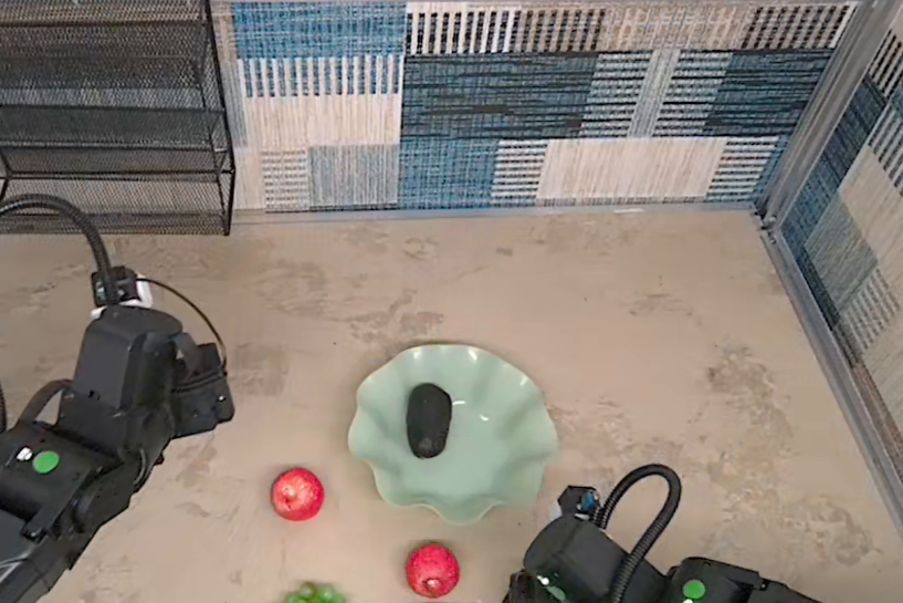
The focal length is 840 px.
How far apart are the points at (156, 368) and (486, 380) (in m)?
0.528
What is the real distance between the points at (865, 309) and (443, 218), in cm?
56.7
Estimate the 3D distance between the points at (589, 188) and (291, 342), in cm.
51.7
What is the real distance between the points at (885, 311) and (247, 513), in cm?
81.3
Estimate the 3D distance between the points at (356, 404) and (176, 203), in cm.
47.4
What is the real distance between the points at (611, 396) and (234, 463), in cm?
46.7
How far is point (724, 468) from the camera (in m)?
0.974
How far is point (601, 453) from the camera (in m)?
0.990
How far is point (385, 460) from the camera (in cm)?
95.4
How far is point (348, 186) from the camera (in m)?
1.236
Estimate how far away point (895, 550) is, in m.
0.914
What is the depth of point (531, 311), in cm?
112.0
